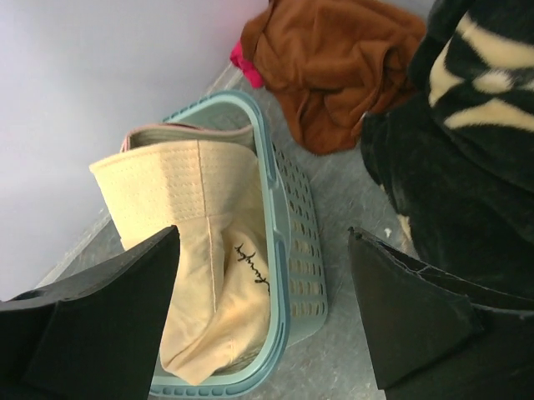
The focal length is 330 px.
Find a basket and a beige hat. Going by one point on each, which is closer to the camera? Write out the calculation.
Basket: pixel (299, 306), depth ≈ 30.9 cm
Beige hat: pixel (198, 187), depth ≈ 23.9 cm
Comparison: 23.9 < 30.9
Answer: beige hat
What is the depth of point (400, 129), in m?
0.292
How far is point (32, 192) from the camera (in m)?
0.571
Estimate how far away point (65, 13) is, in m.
0.410
